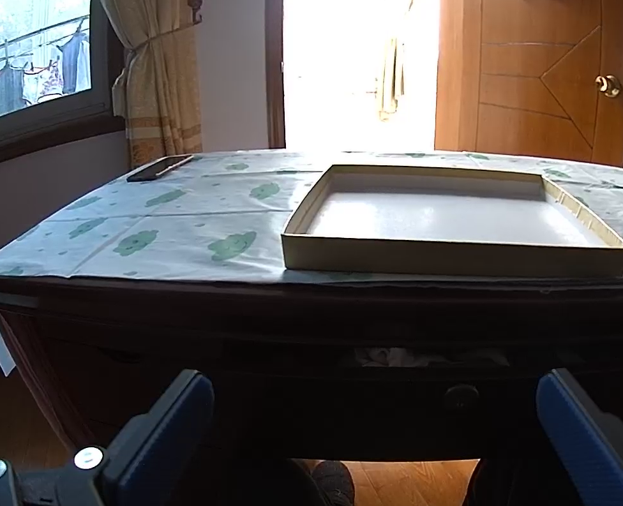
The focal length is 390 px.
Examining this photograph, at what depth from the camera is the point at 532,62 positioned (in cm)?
100.8

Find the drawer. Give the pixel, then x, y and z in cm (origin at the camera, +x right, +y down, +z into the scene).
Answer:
(373,407), at (4.5, 11.9, 28.1)

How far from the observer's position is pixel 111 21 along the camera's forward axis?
93.4 centimetres

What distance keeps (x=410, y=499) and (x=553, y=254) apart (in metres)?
0.782

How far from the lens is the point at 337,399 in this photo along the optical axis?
0.284 metres

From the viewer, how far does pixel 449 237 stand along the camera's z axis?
0.356 m

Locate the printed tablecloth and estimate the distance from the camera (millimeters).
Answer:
[180,234], 401 millimeters

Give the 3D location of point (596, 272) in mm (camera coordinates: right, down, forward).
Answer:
(237, 15, 264)

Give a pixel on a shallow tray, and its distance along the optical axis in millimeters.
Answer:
[449, 265], 286 millimeters

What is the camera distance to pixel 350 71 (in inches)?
103.71

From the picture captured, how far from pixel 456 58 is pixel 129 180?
1329 mm

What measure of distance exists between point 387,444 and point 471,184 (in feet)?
1.181

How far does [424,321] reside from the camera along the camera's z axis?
0.909ft

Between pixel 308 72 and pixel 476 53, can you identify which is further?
pixel 308 72

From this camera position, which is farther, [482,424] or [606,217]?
[606,217]

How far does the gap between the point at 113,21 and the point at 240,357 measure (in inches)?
45.61

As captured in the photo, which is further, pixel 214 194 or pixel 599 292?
pixel 214 194

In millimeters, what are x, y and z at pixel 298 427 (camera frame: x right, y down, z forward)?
(-15, 146, 307)

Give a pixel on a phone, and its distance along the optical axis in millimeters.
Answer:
[158,168], 719 millimeters

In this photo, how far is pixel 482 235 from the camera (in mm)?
358

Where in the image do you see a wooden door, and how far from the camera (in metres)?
(545, 94), 1.000 metres

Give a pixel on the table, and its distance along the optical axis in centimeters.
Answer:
(129,302), 31.4 centimeters

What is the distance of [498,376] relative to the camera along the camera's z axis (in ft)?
0.823
